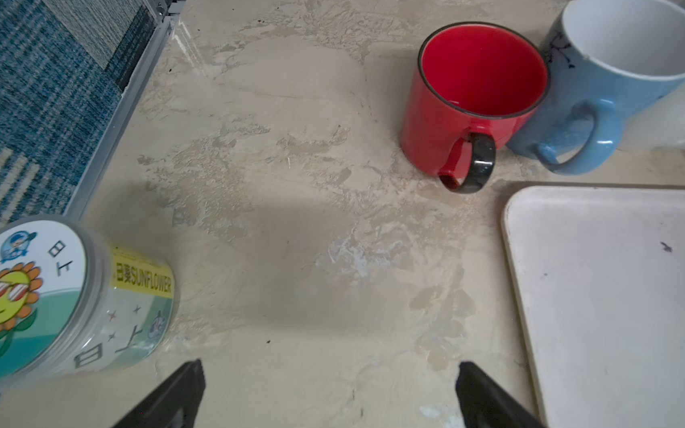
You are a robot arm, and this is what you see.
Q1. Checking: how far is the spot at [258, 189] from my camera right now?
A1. 23.9 cm

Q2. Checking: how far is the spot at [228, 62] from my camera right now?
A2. 28.8 cm

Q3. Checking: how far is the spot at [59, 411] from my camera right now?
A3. 18.9 cm

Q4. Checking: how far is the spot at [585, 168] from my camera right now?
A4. 18.1 cm

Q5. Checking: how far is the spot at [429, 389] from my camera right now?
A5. 19.3 cm

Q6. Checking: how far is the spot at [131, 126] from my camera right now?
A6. 26.9 cm

